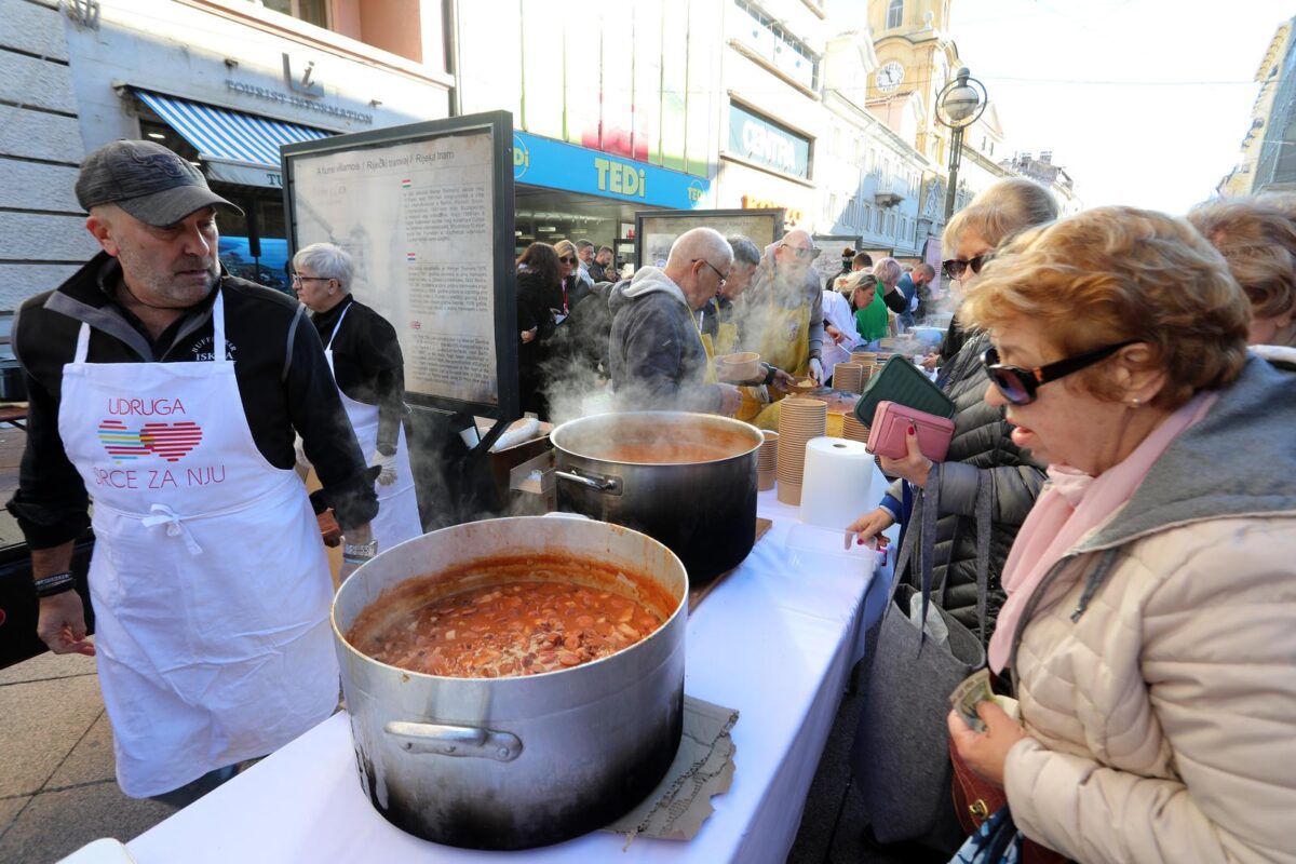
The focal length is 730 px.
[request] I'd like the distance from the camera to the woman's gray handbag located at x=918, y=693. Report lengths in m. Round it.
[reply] 1.31 m
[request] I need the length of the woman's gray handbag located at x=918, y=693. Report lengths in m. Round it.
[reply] 0.71 m
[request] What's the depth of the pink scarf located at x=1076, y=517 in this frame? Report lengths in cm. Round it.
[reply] 88 cm
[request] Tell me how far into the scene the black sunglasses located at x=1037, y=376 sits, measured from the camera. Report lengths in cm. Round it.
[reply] 85 cm
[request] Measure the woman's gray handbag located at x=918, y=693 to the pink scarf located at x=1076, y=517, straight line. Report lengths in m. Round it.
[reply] 0.57 m
